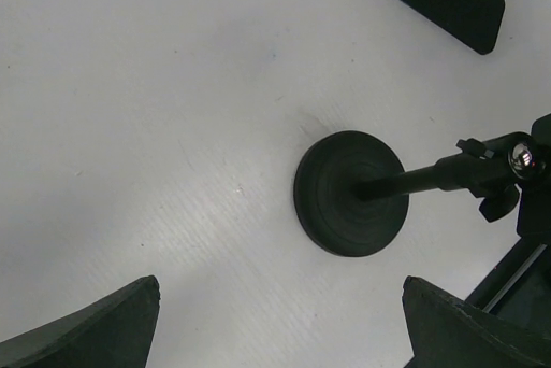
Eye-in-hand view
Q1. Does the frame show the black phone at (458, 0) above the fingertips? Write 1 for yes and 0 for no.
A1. 1

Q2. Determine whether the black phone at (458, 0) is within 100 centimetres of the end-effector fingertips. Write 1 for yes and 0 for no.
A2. 1

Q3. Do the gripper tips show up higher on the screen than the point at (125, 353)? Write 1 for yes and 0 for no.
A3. 1

